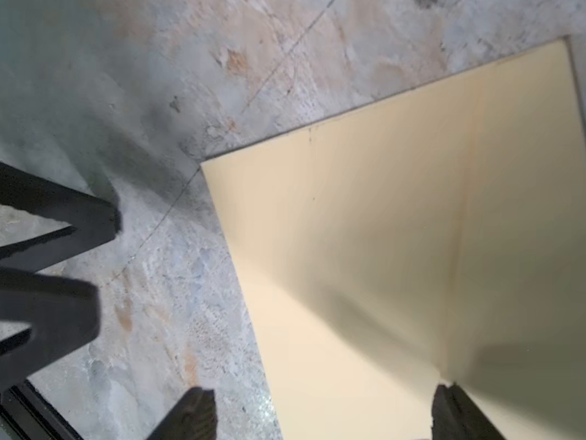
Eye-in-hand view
- offset from gripper axis to the cream envelope at [411, 222]: Right 1.0 inches, up 1.5 inches.
- the cream envelope at [411, 222] ahead of fingertips along the tool axis: 1.0 inches.
